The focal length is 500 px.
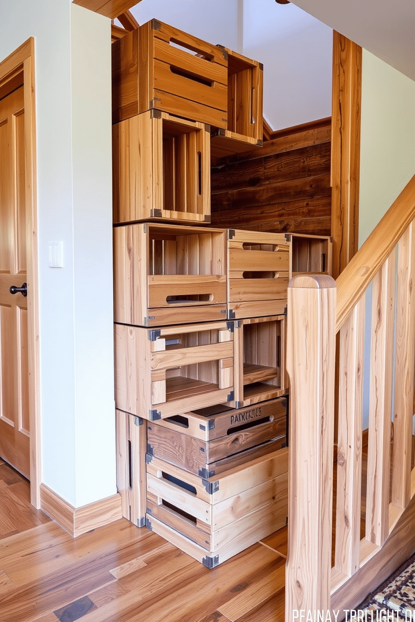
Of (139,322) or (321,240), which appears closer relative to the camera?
(139,322)

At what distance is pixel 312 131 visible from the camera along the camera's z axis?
2.77 metres

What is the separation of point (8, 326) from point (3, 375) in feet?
0.92

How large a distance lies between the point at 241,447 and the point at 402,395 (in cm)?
65

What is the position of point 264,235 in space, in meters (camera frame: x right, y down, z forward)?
(0.24, -0.31, 2.10)

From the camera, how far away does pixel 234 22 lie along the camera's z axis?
166 inches

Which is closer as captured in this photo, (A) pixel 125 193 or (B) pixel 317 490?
(B) pixel 317 490

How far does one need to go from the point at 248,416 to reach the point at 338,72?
193cm

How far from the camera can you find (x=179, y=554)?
71.0 inches

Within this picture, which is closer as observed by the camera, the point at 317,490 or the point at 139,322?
the point at 317,490

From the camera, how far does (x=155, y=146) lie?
182cm

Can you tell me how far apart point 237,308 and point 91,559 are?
3.50 ft

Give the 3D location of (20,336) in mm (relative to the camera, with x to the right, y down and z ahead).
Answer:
(-887, 120, 2379)

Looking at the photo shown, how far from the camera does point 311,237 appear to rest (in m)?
2.46

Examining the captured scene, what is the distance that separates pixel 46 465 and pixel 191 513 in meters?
0.70

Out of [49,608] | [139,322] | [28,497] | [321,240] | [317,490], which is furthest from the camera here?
[321,240]

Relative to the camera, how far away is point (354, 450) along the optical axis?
4.20ft

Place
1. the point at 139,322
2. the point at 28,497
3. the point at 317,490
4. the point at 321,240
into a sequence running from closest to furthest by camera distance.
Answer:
the point at 317,490 < the point at 139,322 < the point at 28,497 < the point at 321,240

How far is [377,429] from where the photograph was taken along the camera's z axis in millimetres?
1419

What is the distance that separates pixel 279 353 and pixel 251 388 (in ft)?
0.71

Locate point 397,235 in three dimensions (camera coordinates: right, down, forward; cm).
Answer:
(52, -21, 138)

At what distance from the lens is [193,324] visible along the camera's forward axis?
1.95 m

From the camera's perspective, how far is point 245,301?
2.07 m
